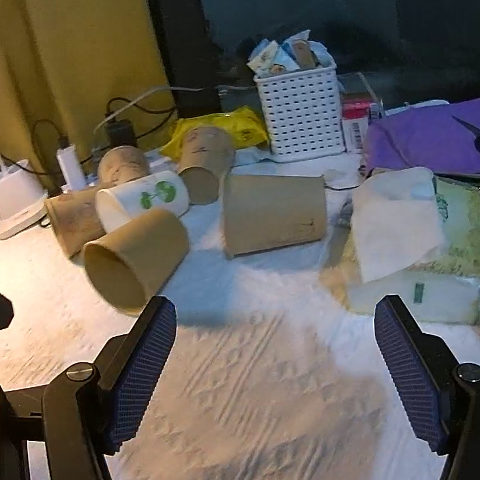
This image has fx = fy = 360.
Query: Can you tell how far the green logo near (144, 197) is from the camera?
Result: About 33.8 cm
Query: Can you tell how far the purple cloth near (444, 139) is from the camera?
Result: About 37.0 cm
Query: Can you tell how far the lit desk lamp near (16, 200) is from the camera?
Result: About 45.4 cm
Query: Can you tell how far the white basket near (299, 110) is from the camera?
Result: About 43.4 cm
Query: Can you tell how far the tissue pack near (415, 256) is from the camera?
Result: About 19.0 cm
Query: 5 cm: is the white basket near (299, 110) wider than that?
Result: Yes
